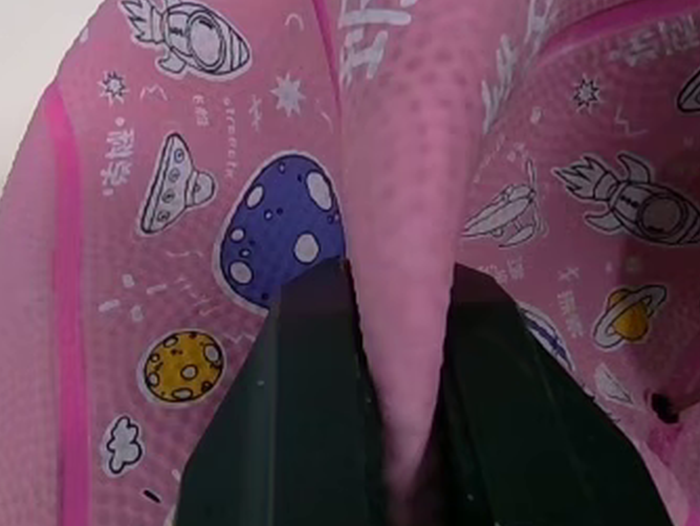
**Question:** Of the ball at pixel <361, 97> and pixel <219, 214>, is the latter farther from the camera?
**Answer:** Yes.

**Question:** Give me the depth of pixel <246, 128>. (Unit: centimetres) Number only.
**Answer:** 12

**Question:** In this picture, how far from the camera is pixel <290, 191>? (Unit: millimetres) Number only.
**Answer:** 116

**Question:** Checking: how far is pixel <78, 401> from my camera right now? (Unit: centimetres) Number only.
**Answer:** 10

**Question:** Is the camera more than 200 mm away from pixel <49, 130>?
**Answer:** No.

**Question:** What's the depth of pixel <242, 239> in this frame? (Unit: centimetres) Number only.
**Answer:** 11

